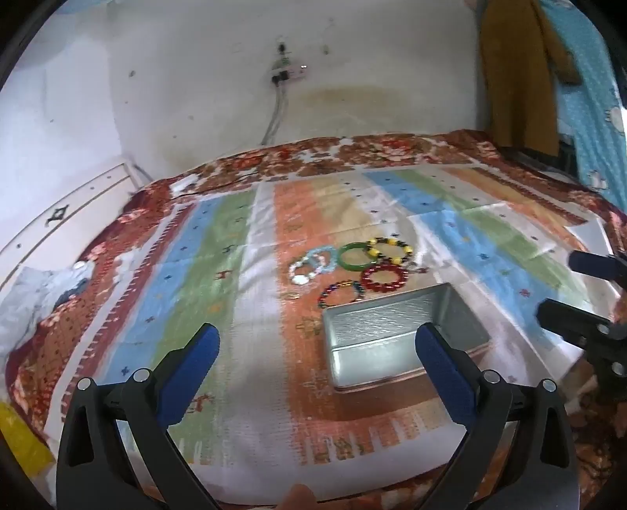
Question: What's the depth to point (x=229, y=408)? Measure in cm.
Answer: 20.1 cm.

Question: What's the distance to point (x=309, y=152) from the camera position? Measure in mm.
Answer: 1021 mm.

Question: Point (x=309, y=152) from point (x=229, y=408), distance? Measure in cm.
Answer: 104.0 cm.

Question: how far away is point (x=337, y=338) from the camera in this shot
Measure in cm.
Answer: 25.1 cm.

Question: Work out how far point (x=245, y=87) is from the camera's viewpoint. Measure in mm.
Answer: 880 mm.

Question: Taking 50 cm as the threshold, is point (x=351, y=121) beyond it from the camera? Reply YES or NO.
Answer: YES.

